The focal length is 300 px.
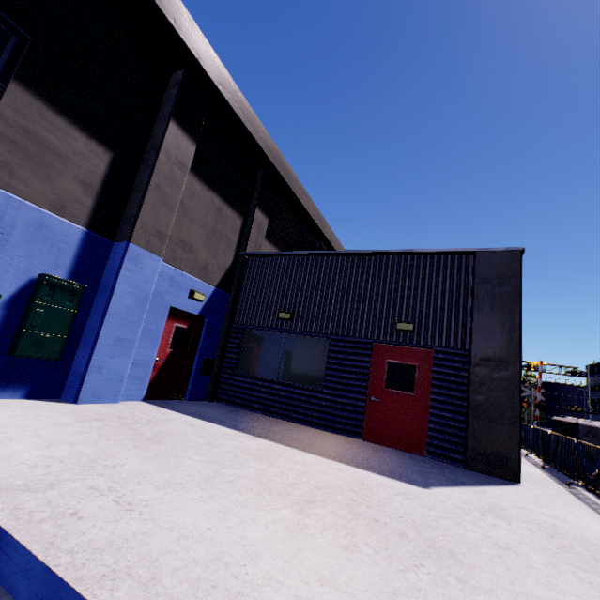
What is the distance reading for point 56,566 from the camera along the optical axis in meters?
1.83

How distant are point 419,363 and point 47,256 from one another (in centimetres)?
844

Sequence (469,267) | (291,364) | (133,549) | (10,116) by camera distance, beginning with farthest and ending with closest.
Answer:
(291,364), (469,267), (10,116), (133,549)

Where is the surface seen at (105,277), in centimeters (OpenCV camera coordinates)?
(-435, -50, 674)

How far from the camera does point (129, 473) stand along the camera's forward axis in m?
3.29

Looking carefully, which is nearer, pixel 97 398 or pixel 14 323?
pixel 14 323

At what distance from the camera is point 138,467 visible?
3.50m

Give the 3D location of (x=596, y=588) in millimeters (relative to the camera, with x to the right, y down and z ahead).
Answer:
(2646, 2570, 2666)

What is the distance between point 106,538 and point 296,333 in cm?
713

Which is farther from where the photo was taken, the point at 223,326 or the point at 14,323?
the point at 223,326

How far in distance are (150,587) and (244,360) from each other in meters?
7.99

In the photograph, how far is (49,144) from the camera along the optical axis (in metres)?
5.78

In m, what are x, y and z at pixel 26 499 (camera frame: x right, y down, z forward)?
(-2.24, 1.64, 2.47)

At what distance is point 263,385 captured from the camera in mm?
9052

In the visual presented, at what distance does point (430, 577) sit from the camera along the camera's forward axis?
2382 millimetres

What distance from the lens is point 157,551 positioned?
6.95 ft

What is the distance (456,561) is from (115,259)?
7619mm

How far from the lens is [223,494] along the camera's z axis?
126 inches

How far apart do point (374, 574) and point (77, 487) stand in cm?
271

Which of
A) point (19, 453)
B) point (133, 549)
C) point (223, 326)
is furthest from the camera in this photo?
point (223, 326)

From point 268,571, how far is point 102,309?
6.14 meters

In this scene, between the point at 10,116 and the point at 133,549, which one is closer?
the point at 133,549

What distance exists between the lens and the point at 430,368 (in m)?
7.40
